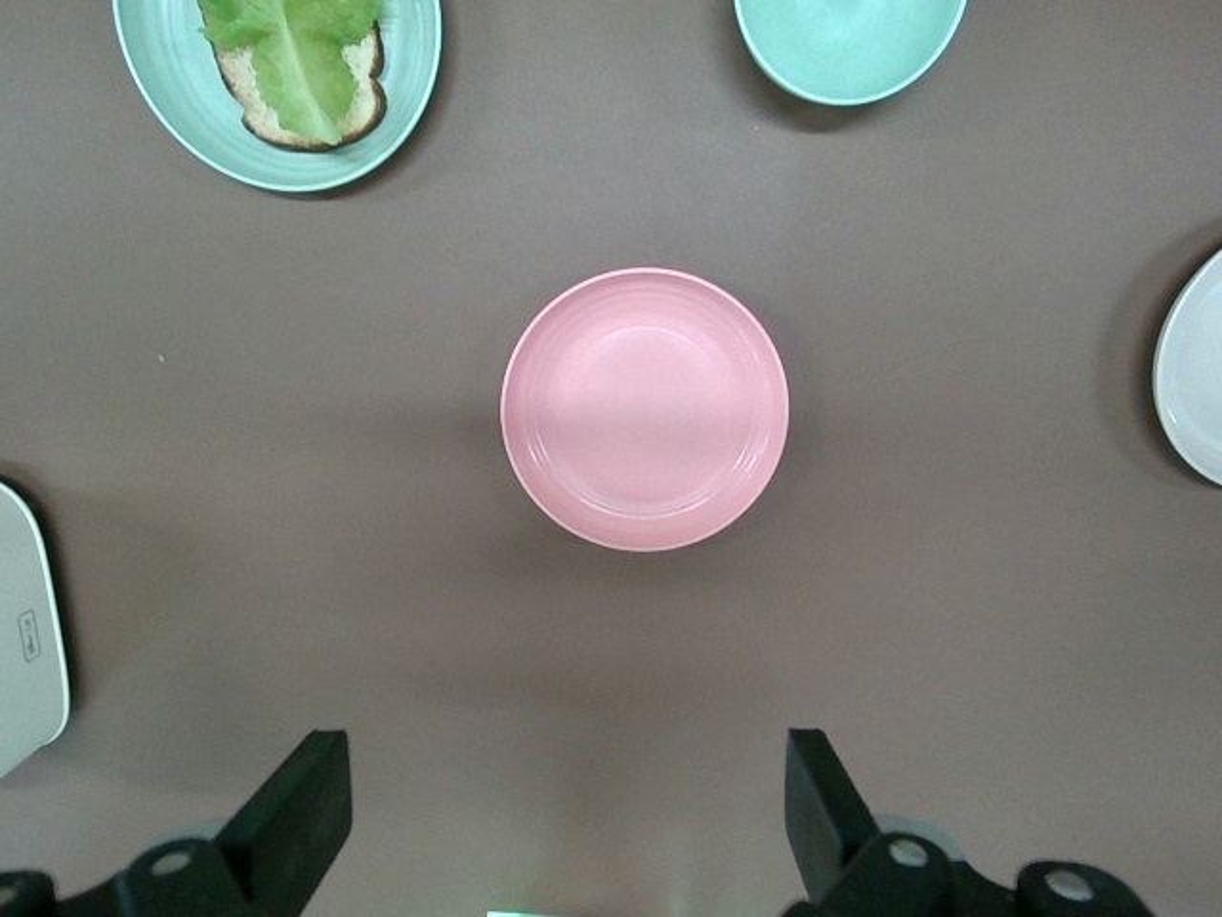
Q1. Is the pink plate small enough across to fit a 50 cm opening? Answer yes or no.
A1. yes

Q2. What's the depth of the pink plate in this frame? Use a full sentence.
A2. Looking through the camera, the pink plate is about 53.0 cm away.

